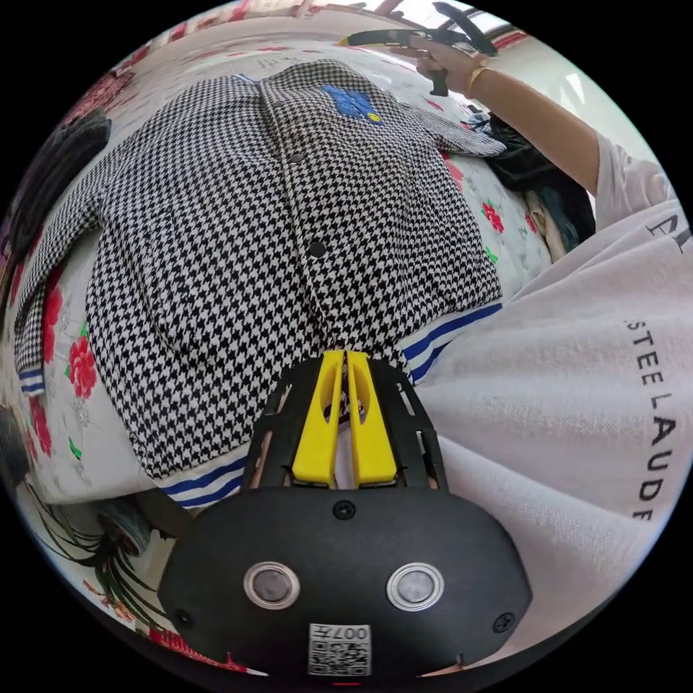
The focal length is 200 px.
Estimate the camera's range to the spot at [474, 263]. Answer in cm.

It's 24.3 cm away.

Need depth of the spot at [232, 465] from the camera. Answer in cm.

It's about 17.6 cm away.

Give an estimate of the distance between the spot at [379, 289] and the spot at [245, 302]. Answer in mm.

Just about 133 mm.

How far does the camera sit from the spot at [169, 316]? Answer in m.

About 0.140 m from the camera.

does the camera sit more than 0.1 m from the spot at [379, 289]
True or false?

True.

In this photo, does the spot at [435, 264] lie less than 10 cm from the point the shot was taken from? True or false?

False.

